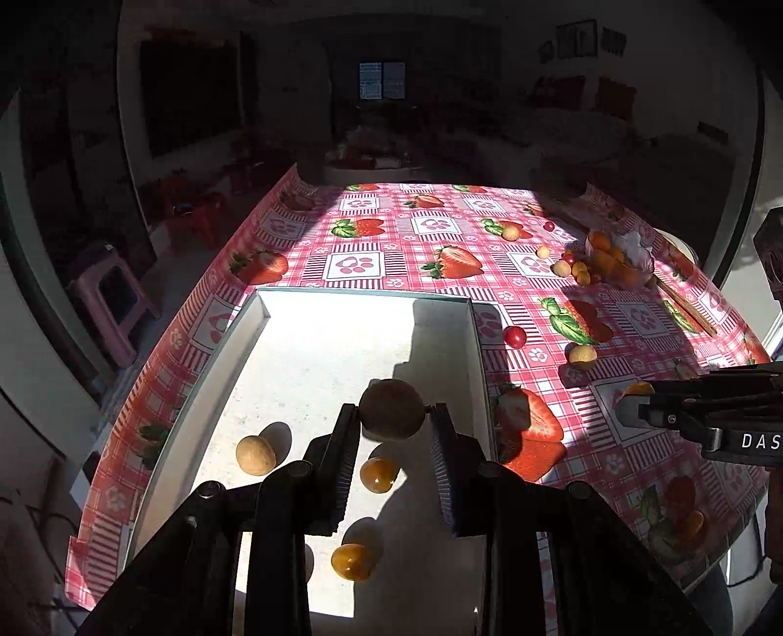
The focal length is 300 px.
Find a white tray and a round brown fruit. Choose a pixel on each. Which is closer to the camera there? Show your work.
White tray: at (312, 352), depth ≈ 25.6 cm
Round brown fruit: at (392, 410), depth ≈ 11.0 cm
Compare the depths: 11.0 < 25.6
Answer: round brown fruit
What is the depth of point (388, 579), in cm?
12.8
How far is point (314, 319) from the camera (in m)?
0.286
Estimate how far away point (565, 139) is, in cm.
157.9
